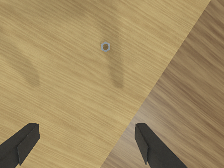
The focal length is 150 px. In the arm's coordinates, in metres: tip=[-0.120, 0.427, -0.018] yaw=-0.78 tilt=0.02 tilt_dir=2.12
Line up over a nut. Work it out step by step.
Nut: pixel (105, 43)
Spot straight below the gripper: (92, 107)
Error right in the image ≈ 0.016 m
Error up in the image ≈ 0.073 m
Image right, in the arm's axes = (cos(yaw), sin(yaw)) = (cos(-0.78), sin(-0.78)) = (0.711, -0.703)
Image up, in the arm's axes = (-sin(yaw), cos(yaw)) = (0.703, 0.711)
Move = error right * image right + error up * image up = 0.016 * (0.711, -0.703) + 0.073 * (0.703, 0.711) = (0.063, 0.041) m
Goal = tip + move = (-0.120, 0.427) + (0.063, 0.041) = (-0.057, 0.468) m
Length of the move = sqrt(0.063^2 + 0.041^2) = 0.075 m
Lined up before moving (within 0.02 m)? 0.075 >= 0.02, so no
